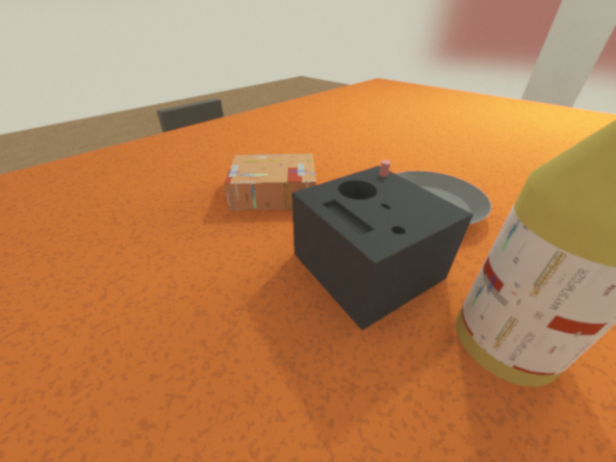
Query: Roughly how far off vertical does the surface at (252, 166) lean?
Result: Approximately 90 deg
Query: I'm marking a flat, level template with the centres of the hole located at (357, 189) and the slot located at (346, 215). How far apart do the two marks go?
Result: Approximately 4 cm
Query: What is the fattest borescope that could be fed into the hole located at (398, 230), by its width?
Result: Approximately 1 cm
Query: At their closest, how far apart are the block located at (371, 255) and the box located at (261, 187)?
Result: Approximately 6 cm
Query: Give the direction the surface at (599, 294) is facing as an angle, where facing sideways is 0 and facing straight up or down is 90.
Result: Approximately 0 deg
